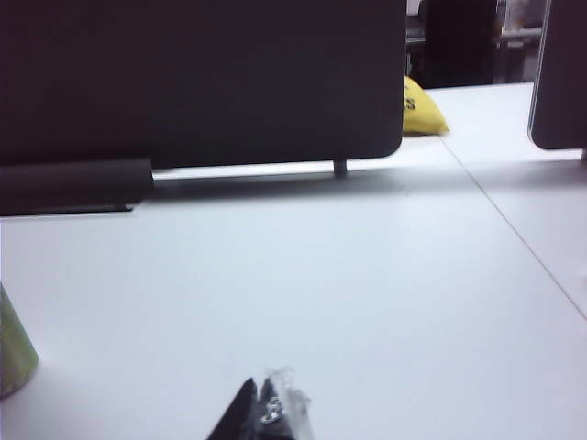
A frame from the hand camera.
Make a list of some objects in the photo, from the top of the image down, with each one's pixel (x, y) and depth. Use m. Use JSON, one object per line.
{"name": "black office chair", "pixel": [459, 50], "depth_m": 3.551}
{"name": "black desk divider panel", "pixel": [169, 83], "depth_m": 0.648}
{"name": "black desk divider panel", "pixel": [559, 112], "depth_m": 0.640}
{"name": "yellow bag", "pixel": [421, 115], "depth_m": 0.886}
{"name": "black bar", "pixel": [121, 184], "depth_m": 0.701}
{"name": "green cup", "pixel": [18, 358], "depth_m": 0.321}

